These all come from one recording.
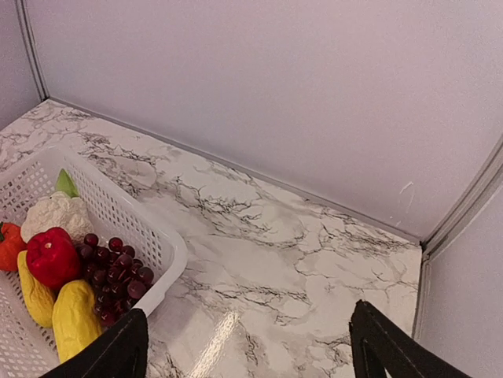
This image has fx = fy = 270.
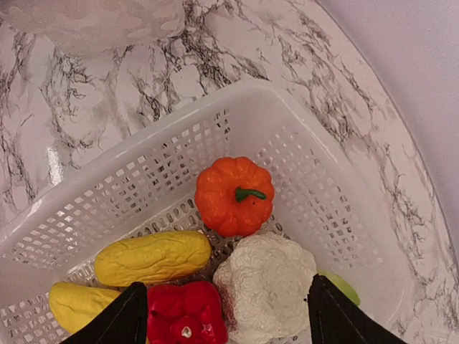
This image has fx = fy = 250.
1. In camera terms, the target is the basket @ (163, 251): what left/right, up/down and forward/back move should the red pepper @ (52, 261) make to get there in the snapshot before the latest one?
right: 132mm, up: 14mm, forward: 40mm
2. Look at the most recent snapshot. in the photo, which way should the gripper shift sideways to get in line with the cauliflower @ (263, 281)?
right
